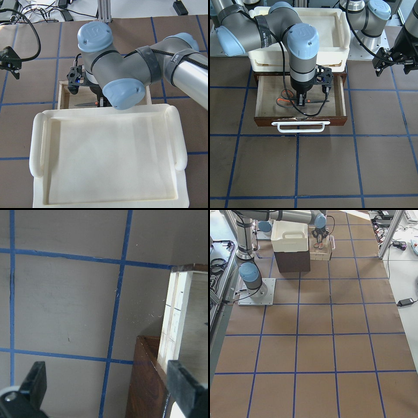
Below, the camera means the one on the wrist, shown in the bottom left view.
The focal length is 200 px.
> Quick one: depth of the drawer near (192, 319)? A rough figure will do.
Approximately 346 millimetres
> Where is the drawer near (192, 319) left-right relative to the gripper fingers, and how far? A rough figure will do.
Right: 156 millimetres
